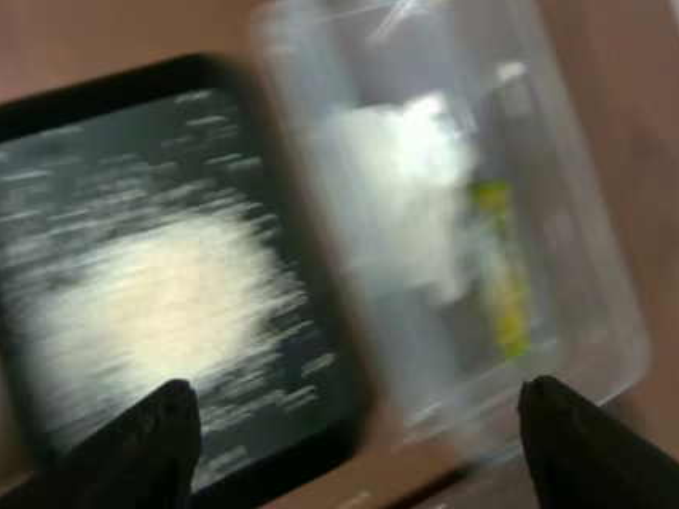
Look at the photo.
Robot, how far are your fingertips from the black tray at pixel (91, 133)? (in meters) Looks like 0.302 m.
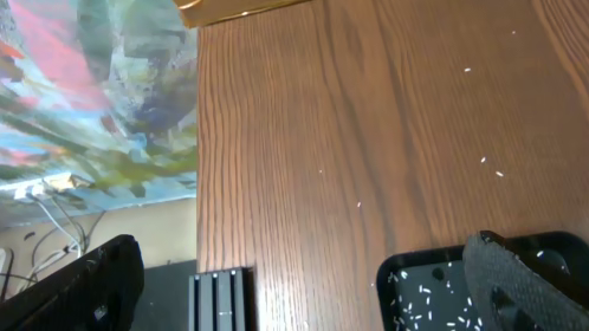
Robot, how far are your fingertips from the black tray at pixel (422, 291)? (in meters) Looks like 0.328 m.
